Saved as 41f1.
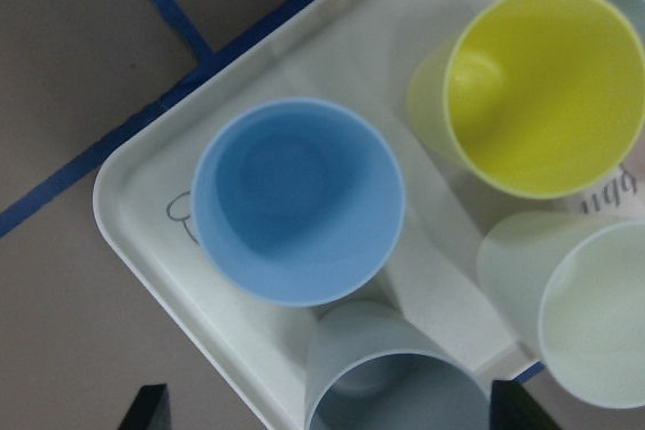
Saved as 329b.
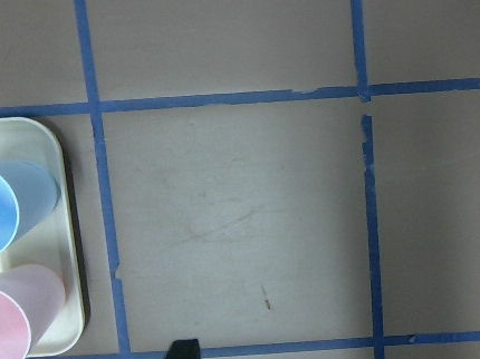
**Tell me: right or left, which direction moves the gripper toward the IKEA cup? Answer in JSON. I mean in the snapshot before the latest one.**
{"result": "right"}

